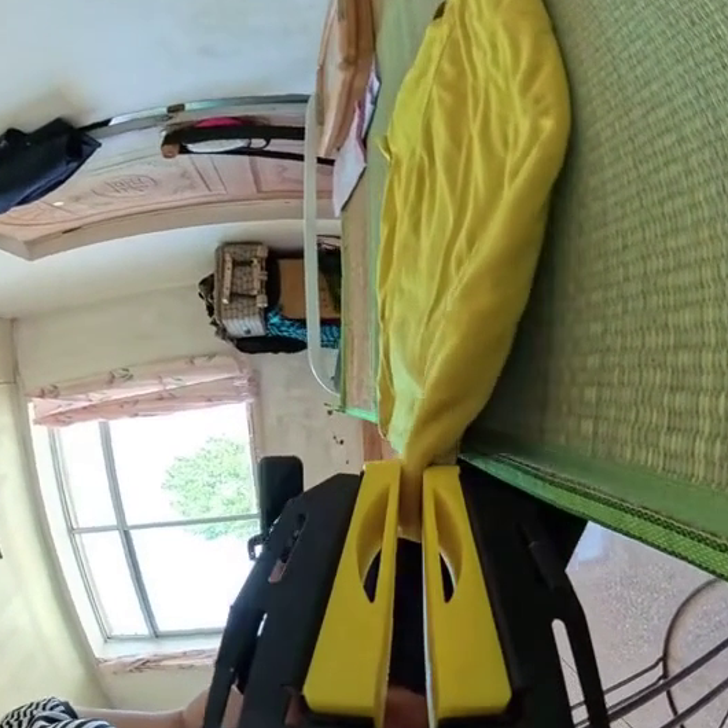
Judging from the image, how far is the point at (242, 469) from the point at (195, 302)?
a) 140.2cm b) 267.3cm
a
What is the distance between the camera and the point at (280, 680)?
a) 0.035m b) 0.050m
b
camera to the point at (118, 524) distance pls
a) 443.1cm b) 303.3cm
b
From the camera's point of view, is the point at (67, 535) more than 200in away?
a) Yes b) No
b
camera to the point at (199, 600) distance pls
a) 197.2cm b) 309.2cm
b
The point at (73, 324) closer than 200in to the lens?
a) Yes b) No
a
